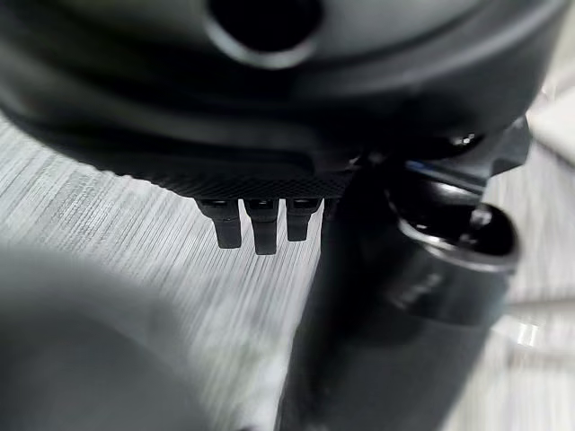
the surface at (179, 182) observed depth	7.8 centimetres.
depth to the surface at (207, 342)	53.6 centimetres.
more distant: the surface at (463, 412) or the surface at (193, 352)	The surface at (463, 412).
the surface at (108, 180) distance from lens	54.7 centimetres.
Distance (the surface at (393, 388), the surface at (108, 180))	64.6 centimetres.
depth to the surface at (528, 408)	73.8 centimetres.
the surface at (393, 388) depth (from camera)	6.1 centimetres.
